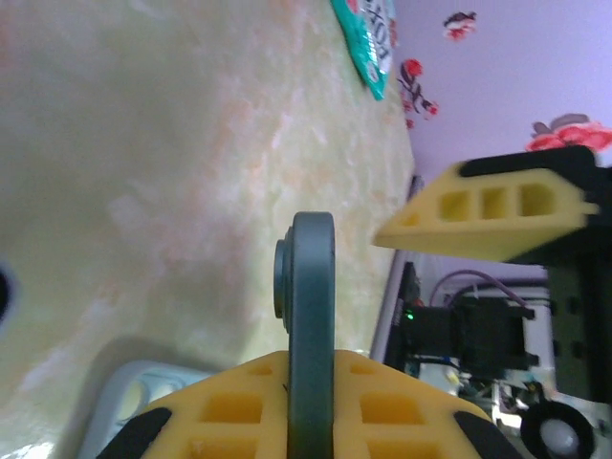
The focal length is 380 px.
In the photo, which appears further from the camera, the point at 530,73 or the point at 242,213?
the point at 530,73

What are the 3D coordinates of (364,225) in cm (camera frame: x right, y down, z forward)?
(6.2, -0.4, 39.8)

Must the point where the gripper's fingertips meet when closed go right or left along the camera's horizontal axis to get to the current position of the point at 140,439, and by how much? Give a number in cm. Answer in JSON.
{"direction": "left", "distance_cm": 2.5}

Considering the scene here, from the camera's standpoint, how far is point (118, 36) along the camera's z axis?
0.146 meters

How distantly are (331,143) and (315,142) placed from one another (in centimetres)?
3.2

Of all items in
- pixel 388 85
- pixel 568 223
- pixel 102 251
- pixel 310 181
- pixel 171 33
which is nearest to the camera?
pixel 568 223

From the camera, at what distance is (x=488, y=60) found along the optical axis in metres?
0.547

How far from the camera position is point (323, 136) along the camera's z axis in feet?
1.041

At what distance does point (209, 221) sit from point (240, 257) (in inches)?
1.20

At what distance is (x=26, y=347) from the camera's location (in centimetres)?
11.2

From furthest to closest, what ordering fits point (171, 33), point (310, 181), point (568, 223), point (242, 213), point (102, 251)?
point (310, 181)
point (242, 213)
point (171, 33)
point (102, 251)
point (568, 223)

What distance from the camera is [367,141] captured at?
422 mm

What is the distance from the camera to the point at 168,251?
163mm

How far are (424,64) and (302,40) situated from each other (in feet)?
1.178

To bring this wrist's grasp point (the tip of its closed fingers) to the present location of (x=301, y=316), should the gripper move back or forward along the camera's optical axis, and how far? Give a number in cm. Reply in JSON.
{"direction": "back", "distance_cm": 3.3}

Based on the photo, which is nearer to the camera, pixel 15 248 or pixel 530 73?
pixel 15 248

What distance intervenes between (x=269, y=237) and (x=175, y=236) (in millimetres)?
75

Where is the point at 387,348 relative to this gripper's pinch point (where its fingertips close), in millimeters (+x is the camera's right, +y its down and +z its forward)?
(91, 105, 328)

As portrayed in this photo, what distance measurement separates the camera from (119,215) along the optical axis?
142 millimetres

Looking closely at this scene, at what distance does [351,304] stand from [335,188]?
109mm

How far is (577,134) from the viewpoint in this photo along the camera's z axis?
0.572m

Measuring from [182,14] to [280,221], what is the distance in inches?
4.99

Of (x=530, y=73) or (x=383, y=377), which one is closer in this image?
(x=383, y=377)

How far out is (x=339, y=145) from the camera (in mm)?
347

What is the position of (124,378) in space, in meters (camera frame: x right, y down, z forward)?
(-0.063, 0.052, 0.130)

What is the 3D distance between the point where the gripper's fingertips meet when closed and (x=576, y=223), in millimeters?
85

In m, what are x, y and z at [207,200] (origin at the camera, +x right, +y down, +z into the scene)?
(-0.049, -0.014, 0.186)
